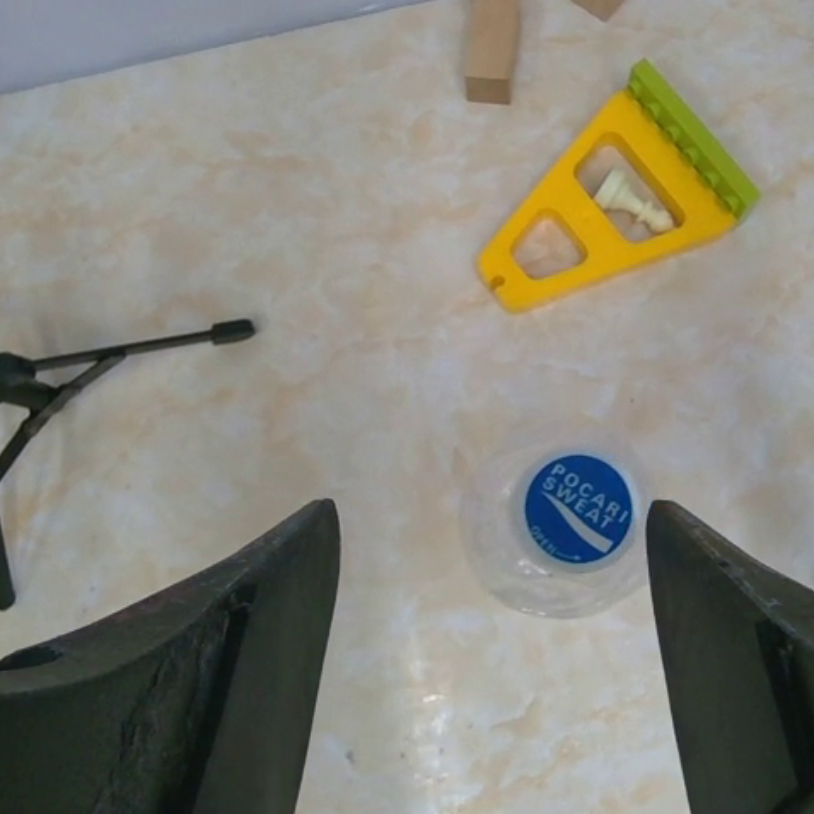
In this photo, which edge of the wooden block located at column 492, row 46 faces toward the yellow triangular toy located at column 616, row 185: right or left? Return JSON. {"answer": "right"}
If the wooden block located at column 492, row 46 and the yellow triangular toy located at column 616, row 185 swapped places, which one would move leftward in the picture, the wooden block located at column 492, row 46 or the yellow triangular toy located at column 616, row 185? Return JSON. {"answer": "the yellow triangular toy"}
